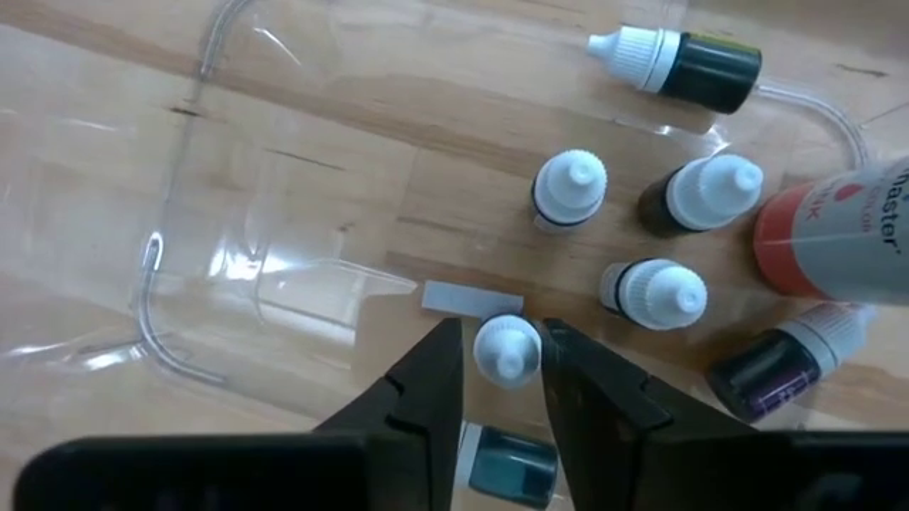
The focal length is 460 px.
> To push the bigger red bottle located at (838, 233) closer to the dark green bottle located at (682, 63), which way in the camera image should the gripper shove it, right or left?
left
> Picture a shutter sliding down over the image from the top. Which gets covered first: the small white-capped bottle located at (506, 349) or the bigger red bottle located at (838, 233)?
the bigger red bottle
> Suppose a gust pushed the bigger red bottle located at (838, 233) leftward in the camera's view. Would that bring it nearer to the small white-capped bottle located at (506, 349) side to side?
yes
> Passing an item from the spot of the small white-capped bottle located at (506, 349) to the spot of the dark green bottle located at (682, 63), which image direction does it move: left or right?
right
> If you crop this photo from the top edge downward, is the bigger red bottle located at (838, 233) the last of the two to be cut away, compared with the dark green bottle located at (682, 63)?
yes
